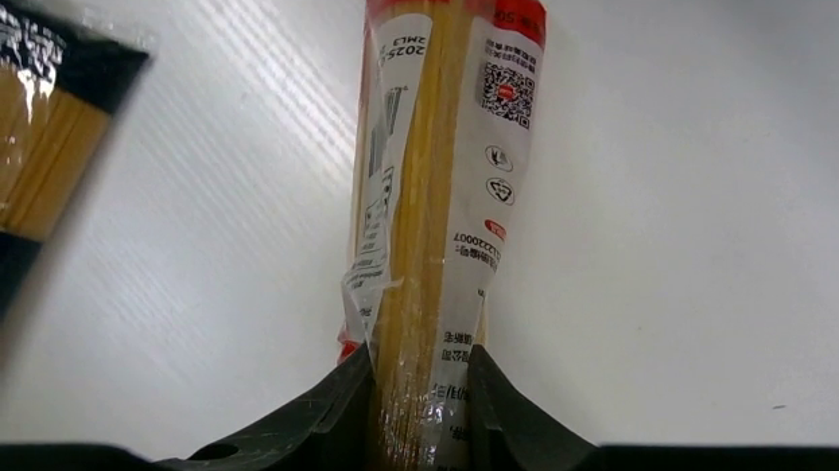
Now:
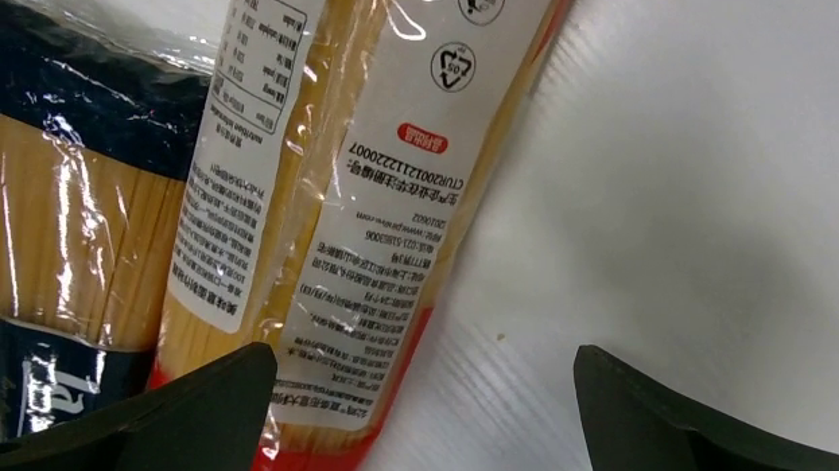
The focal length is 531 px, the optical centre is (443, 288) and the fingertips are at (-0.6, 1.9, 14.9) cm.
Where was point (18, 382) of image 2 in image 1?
out of view
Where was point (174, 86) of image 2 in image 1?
[100, 43]
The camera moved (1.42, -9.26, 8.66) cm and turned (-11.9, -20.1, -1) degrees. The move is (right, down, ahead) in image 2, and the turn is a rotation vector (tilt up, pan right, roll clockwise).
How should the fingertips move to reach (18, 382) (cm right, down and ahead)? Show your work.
Match in image 1: out of view, so can't triangulate
Estimated depth ≈ 18.2 cm
Right of the camera ≈ -14.8 cm
Down from the camera ≈ 3.3 cm
From the fingertips = (right, down, depth) - fingertips = (-14.8, 3.3, 18.2) - (-0.6, 1.9, 14.9) = (-14.2, 1.4, 3.3) cm
If I closed now, would that point be between the fingertips? no
